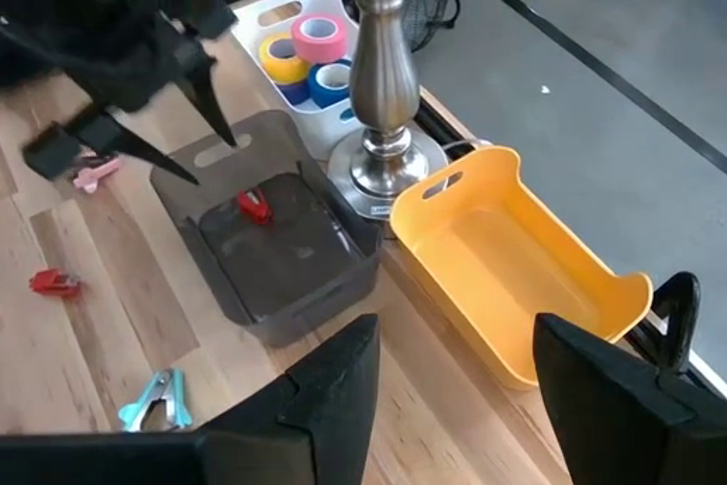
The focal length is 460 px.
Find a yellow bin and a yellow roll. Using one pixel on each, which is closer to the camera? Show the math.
Yellow bin: pixel (503, 265), depth ≈ 45.3 cm
Yellow roll: pixel (288, 69), depth ≈ 52.0 cm
Comparison: 45.3 < 52.0
Answer: yellow bin
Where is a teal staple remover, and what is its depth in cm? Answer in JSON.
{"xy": [162, 391], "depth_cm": 37.6}
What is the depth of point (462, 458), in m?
0.372
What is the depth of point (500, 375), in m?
0.366
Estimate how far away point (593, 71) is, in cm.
191.6
